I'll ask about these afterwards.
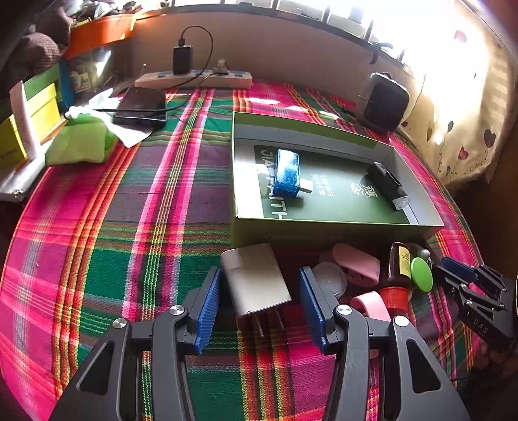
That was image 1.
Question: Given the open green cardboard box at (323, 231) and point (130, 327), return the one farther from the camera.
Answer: the open green cardboard box at (323, 231)

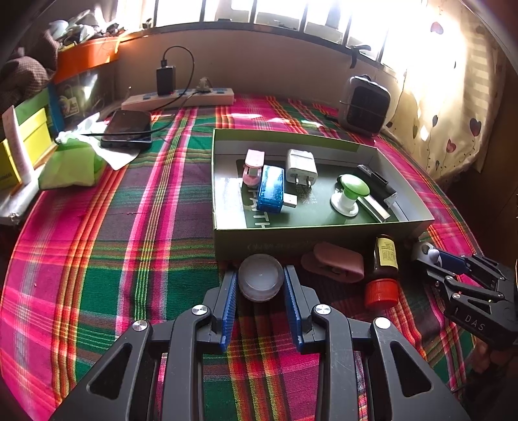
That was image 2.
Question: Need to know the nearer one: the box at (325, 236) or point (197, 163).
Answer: the box at (325, 236)

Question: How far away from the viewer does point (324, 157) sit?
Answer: about 25.8 centimeters

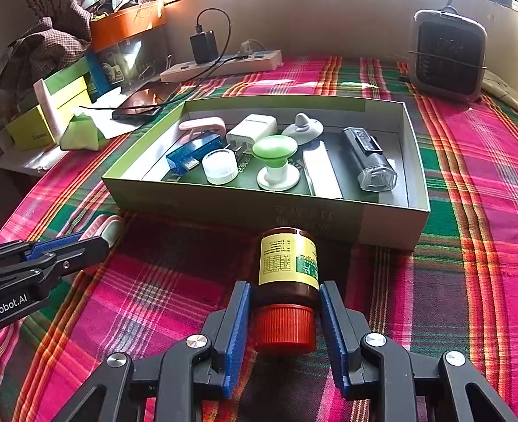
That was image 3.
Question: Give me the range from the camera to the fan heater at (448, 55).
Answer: about 25.8 centimeters

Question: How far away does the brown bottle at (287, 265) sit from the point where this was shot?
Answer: about 11.6 centimeters

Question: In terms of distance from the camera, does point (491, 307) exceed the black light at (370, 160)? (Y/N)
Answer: N

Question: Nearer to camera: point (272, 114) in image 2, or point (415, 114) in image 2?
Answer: point (272, 114) in image 2

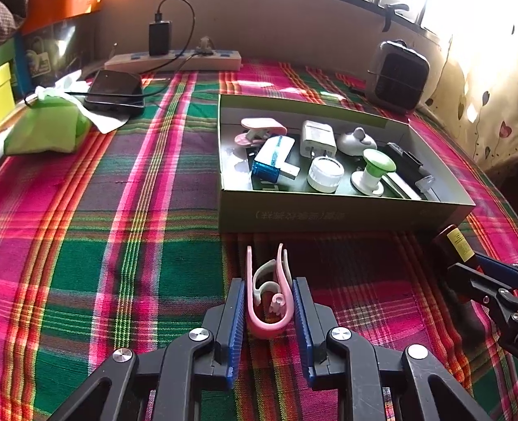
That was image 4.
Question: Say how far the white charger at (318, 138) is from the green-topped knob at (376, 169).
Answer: about 6.3 centimeters

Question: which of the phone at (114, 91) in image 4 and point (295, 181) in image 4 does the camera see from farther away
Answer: the phone at (114, 91) in image 4

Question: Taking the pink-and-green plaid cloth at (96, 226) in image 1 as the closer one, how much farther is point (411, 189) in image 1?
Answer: about 8.7 centimeters

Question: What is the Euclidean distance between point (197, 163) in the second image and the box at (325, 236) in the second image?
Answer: about 16.2 centimeters

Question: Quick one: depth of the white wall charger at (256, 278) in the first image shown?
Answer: about 11.2 centimeters

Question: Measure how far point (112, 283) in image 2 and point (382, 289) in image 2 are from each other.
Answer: about 19.7 centimeters

